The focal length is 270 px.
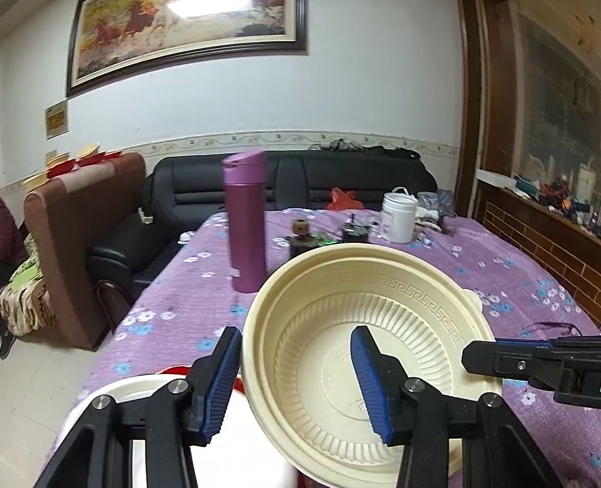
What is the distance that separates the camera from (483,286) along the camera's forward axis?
454 mm

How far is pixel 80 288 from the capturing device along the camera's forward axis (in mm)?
1029

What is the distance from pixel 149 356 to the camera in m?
0.284

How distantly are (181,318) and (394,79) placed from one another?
193.4 cm

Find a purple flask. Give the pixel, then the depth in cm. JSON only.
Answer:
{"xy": [246, 224], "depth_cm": 40.3}

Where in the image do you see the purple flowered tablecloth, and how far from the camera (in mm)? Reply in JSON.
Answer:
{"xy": [193, 291], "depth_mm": 422}

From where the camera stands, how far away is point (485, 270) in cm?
50.9

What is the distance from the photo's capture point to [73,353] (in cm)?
104.1

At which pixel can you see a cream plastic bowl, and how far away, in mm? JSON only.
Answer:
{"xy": [388, 318], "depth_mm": 173}

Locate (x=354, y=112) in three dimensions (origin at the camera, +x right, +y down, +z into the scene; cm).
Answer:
(36.1, -89.3, 166.8)

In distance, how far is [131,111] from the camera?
150.8 cm

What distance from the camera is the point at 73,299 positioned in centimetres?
97.6

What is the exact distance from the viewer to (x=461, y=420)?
6.1cm

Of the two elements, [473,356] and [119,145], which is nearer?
[473,356]

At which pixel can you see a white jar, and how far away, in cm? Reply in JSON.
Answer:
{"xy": [399, 218], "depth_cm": 60.8}

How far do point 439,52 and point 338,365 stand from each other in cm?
224.6

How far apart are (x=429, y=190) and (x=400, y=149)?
1.098 feet

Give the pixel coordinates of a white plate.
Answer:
[250,459]

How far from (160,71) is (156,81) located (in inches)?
3.26

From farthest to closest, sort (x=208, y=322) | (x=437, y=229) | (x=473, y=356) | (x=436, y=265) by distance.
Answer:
1. (x=437, y=229)
2. (x=436, y=265)
3. (x=208, y=322)
4. (x=473, y=356)

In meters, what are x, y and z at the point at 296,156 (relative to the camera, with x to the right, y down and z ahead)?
(-0.026, -0.535, 1.612)

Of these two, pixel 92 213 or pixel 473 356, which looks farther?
pixel 92 213
